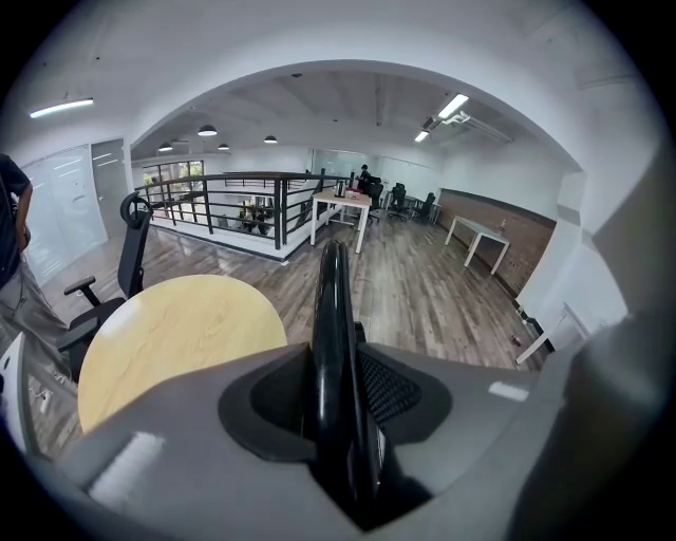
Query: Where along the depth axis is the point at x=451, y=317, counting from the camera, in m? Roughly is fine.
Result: 1.40 m.
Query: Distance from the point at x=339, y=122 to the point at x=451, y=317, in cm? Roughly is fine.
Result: 561 cm or so.
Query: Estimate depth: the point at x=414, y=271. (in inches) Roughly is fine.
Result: Roughly 84 in from the viewpoint.
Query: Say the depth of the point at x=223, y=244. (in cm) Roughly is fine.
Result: I'd say 203 cm.
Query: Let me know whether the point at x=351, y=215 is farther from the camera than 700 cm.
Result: No
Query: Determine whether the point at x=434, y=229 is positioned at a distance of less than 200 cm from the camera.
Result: No
